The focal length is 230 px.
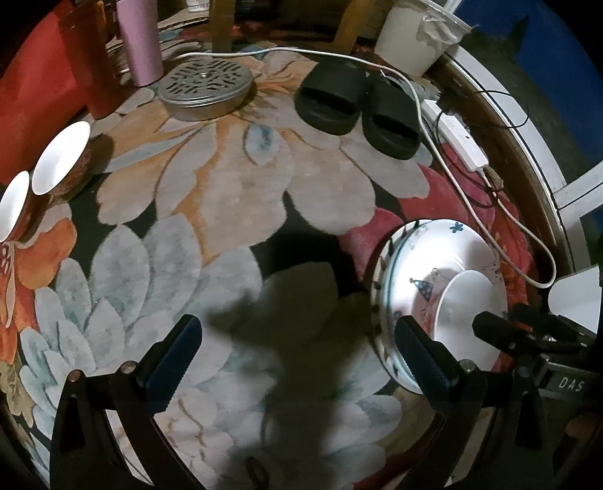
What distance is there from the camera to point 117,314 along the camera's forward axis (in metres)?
0.170

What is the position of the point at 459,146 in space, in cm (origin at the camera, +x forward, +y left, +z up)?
(33.9, -31.0, 20.3)

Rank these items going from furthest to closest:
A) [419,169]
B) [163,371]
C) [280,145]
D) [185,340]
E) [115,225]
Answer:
[419,169], [280,145], [115,225], [185,340], [163,371]

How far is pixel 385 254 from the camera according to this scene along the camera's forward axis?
0.210 m

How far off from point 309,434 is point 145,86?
1.812 ft

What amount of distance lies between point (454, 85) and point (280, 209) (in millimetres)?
445

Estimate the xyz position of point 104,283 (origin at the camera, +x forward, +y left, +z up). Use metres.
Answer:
(0.174, 0.202, -0.033)

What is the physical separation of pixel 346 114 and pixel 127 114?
33.5cm

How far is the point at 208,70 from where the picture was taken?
243 millimetres

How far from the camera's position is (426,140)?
1.124 ft

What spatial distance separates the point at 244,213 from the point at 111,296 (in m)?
0.167

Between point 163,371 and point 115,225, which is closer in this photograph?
point 163,371

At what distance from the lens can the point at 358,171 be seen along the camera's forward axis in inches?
10.93

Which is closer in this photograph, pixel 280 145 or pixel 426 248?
pixel 426 248

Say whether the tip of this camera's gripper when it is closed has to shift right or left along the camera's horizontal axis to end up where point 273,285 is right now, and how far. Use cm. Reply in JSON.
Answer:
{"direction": "left", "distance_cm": 2.4}

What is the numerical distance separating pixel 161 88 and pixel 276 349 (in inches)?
14.15

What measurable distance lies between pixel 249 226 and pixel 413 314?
7.31 inches

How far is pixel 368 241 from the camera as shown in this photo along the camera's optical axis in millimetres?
248

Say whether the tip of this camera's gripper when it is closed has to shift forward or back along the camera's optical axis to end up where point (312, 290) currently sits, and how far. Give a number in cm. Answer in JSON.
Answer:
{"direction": "forward", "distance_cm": 8.9}

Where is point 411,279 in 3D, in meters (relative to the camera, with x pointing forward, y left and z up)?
(0.215, -0.113, -0.028)

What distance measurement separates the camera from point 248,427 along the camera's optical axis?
6.57 inches

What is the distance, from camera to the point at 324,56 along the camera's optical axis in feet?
1.206

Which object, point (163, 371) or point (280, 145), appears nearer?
point (163, 371)

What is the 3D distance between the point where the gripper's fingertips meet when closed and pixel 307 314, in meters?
0.085

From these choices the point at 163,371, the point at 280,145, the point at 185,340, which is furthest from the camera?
the point at 280,145

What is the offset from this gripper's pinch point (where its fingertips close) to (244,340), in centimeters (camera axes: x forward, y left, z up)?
(6.2, 4.9, -4.5)

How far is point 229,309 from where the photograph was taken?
0.199 metres
